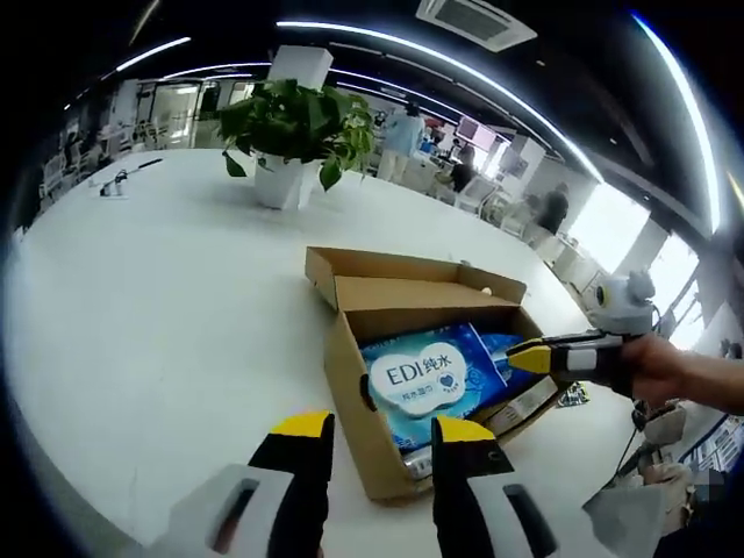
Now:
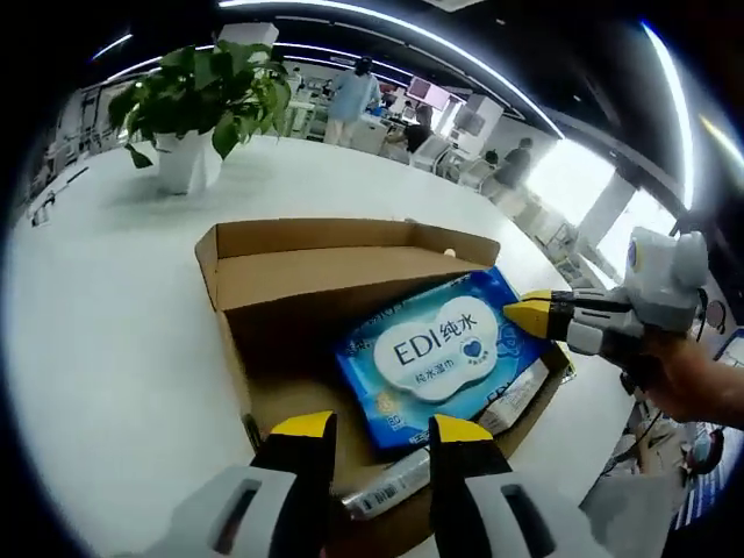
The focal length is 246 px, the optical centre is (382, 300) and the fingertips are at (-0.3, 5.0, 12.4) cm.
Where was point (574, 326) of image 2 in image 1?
[572, 353]
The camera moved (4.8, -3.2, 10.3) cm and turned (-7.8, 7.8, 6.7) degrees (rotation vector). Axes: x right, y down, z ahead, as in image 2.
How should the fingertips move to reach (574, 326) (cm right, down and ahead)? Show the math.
In image 1: (572, 353)
Lens distortion: too large to triangulate
Depth by eye ≈ 14.1 cm
Right of the camera ≈ 14.3 cm
Down from the camera ≈ 1.9 cm
From the fingertips = (right, down, depth) − fingertips = (14.3, 1.9, 14.1) − (-0.3, 5.0, 12.4) = (14.6, -3.1, 1.7) cm
Between the fingers? no
